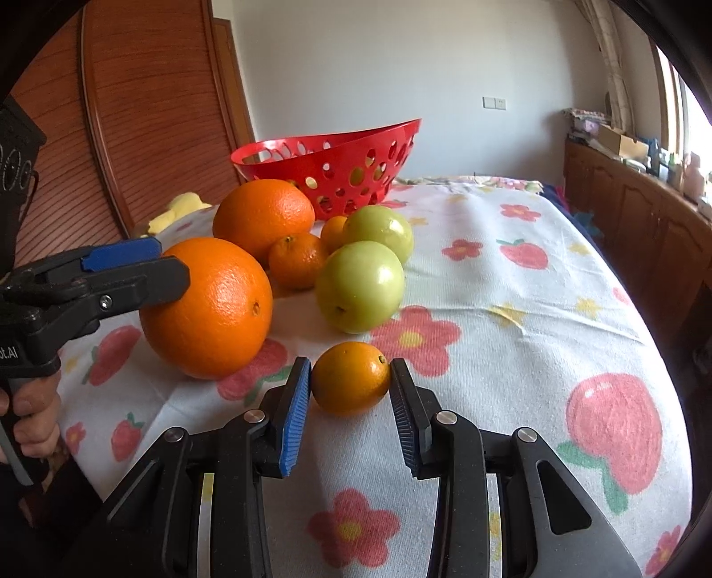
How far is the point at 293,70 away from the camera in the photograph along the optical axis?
1.558 m

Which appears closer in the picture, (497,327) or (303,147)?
(497,327)

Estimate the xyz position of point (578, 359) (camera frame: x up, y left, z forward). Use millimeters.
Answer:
(-38, -133, 114)

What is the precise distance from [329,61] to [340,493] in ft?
7.423

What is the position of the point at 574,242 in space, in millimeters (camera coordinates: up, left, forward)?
(53, -229, 205)

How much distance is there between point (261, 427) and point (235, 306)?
6.5cm

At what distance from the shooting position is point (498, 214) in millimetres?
266

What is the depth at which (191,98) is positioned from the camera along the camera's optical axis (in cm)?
80.1

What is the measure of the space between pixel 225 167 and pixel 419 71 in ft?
4.759

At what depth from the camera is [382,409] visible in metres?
0.121

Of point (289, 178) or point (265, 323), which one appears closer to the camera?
point (265, 323)

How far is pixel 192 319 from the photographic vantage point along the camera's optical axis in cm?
10.8

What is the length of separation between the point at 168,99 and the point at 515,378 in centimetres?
128.1

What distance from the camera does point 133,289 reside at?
78mm

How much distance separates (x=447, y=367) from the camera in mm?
133

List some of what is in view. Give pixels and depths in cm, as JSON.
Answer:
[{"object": "red perforated basket", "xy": [378, 134], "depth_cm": 22.1}, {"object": "flowered cloth", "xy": [512, 276], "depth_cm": 18.0}, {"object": "large orange", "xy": [209, 311], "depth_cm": 11.2}, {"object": "small orange", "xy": [352, 378], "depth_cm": 10.4}]

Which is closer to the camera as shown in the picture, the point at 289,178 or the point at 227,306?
the point at 227,306

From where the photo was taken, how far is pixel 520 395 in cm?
11.0
